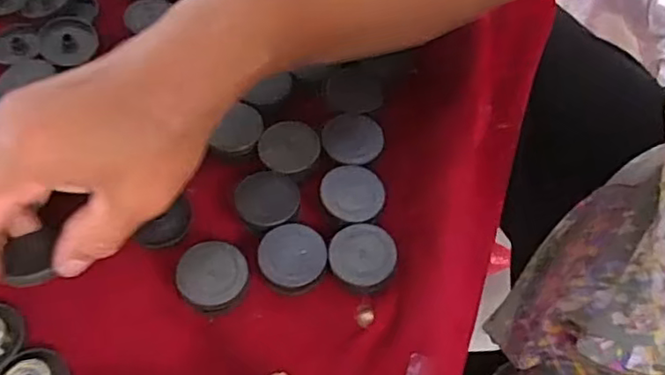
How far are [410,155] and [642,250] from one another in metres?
0.131

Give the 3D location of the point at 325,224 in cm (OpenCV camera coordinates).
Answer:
(-0.3, 1.9, 30.3)

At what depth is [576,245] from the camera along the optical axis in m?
0.393

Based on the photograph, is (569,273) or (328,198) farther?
(569,273)

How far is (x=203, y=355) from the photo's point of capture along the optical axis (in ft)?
0.934

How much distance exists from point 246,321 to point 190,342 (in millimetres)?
27

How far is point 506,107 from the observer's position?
0.444 metres

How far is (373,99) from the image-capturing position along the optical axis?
34.6 centimetres

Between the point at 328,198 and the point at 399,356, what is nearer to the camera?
the point at 399,356

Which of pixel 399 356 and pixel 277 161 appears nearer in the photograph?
pixel 399 356

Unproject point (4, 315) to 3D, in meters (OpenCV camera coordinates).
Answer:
(-0.155, 0.061, 0.294)

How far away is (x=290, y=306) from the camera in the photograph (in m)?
0.295

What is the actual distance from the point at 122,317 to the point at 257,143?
0.111 meters

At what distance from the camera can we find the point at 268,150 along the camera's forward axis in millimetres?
328

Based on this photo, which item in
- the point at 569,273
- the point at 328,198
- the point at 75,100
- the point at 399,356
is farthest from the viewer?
the point at 569,273

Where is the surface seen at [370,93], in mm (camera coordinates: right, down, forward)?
(22, -53, 348)

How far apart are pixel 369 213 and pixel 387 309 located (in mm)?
49

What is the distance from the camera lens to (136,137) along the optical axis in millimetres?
246

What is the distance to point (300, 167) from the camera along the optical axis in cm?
32.5

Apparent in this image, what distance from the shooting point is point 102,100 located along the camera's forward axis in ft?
0.793

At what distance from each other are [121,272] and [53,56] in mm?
154

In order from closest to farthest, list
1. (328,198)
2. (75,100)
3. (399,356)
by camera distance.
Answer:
(75,100) < (399,356) < (328,198)
